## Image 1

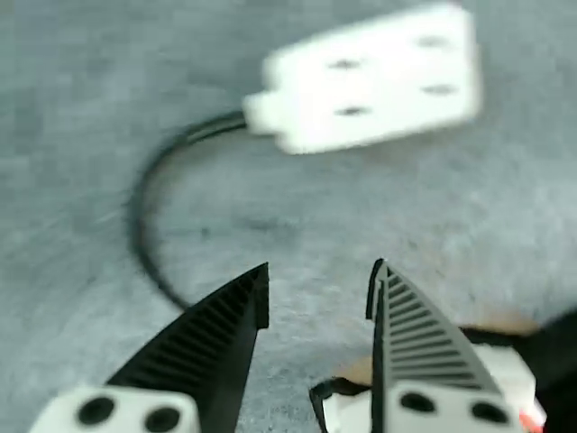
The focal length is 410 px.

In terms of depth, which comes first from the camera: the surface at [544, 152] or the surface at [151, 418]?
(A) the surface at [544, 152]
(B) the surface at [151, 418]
(B) the surface at [151, 418]
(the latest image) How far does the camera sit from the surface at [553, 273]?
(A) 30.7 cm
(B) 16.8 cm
(B) 16.8 cm
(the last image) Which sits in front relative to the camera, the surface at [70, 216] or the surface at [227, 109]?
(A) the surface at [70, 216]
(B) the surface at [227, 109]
(B) the surface at [227, 109]
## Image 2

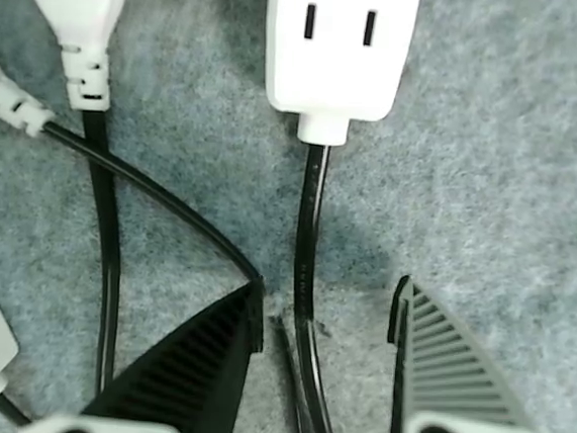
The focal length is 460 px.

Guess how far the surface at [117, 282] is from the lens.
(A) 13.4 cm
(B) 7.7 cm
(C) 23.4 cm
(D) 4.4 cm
(A) 13.4 cm
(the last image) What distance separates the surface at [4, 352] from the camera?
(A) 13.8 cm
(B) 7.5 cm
(A) 13.8 cm
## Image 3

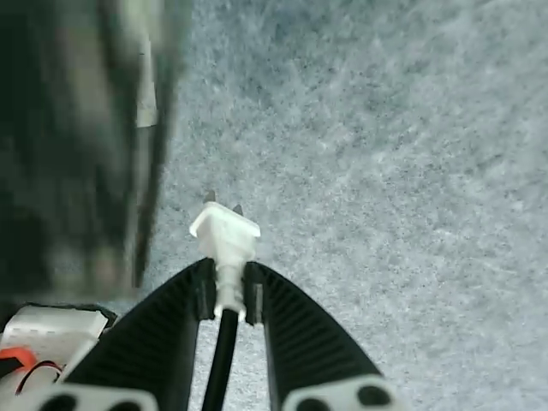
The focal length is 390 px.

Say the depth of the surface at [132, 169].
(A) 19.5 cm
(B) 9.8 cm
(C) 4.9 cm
(A) 19.5 cm
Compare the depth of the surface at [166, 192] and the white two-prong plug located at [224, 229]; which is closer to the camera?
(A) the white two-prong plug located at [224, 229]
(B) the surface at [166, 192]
(A) the white two-prong plug located at [224, 229]
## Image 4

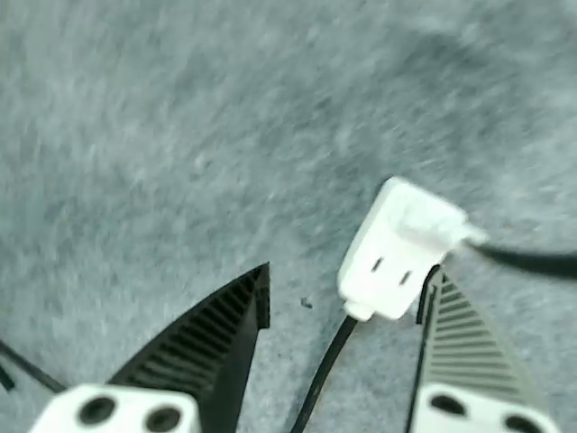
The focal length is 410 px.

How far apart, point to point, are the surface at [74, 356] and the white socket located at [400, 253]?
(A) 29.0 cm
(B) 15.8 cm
(B) 15.8 cm
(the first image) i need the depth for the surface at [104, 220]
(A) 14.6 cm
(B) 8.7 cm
(A) 14.6 cm
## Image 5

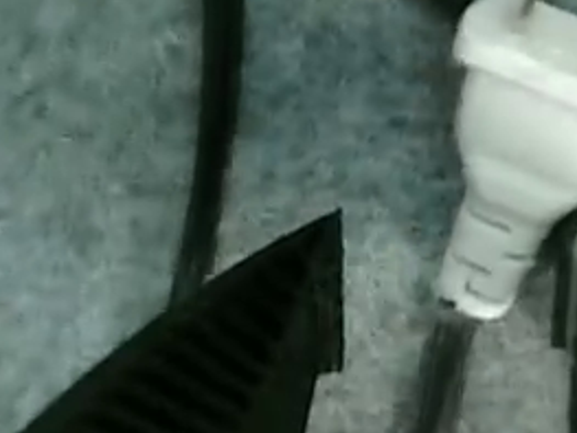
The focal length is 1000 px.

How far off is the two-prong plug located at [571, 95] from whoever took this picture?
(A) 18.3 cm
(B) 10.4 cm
(B) 10.4 cm
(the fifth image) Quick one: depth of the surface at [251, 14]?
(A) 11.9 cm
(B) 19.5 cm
(A) 11.9 cm
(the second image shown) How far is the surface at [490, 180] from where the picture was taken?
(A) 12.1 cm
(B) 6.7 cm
(A) 12.1 cm
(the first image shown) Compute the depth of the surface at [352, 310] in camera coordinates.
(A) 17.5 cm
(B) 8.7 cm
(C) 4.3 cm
(A) 17.5 cm
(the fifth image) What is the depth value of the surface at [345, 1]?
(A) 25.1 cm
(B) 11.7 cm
(B) 11.7 cm
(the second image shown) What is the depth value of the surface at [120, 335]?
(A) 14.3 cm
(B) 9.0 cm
(A) 14.3 cm
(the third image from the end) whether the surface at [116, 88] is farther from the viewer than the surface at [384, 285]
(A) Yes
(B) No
(B) No
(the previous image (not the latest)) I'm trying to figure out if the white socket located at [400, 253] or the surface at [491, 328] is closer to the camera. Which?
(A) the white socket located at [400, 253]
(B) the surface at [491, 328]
(B) the surface at [491, 328]
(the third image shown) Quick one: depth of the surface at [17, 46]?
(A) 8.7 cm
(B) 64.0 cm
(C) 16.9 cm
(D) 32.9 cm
(C) 16.9 cm
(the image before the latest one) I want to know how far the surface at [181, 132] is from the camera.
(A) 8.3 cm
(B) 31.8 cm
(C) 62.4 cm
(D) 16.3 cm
(D) 16.3 cm
